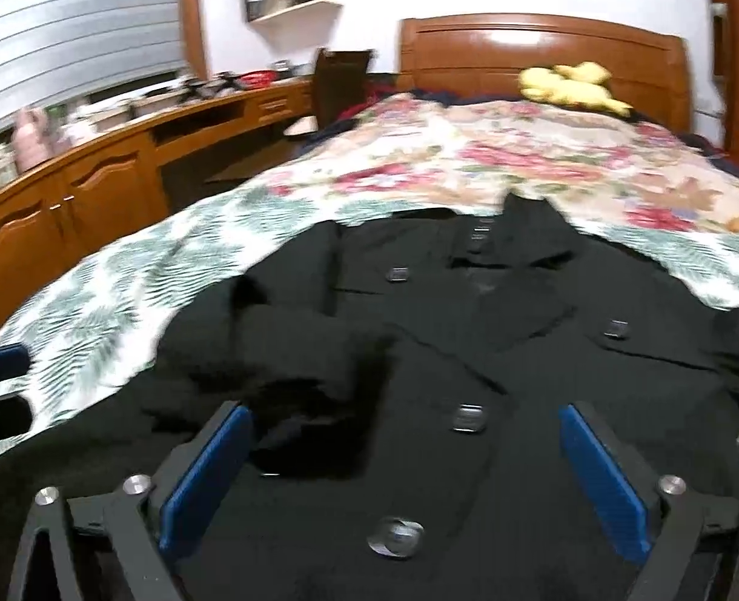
From where the picture was taken, point column 399, row 203 is about 564 mm away.
The camera is separated from the black coat at column 474, row 381 by 238 mm.
Straight-line distance, point column 704, row 451 to the black coat at column 474, row 381: 166 mm.
Between point column 704, row 451 and point column 724, row 362, the greater distance from the camera belongs to point column 724, row 362.
Point column 287, row 420 lies at roughly 195 mm from the camera.
Looking through the camera, point column 347, row 69 is about 1190 mm away.
